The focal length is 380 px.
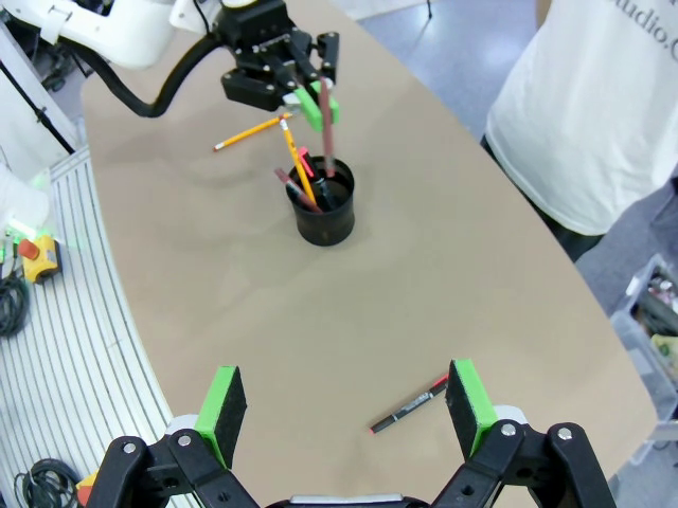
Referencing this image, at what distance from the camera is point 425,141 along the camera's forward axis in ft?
1.922

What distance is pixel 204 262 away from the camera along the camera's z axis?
20.80 inches

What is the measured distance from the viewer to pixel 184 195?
568 mm

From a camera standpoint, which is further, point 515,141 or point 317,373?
point 515,141

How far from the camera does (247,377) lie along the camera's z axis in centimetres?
47.2

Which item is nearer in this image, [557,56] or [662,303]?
[557,56]

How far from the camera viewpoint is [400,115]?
23.83 inches

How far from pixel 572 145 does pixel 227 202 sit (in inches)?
21.84

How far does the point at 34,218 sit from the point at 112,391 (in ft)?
1.471

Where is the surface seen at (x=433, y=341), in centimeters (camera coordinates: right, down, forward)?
(12.2, 9.9, 48.0)

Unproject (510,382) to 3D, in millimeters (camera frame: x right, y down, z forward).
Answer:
(224, 155, 456)

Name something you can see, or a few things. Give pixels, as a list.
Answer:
- pen (326,131)

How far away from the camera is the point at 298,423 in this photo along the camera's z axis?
0.451 meters

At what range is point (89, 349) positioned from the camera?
0.621 m

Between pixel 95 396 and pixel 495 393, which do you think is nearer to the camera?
pixel 495 393

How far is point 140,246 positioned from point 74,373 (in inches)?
12.80

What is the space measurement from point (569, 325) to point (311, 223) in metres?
0.386

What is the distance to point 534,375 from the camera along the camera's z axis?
456 mm
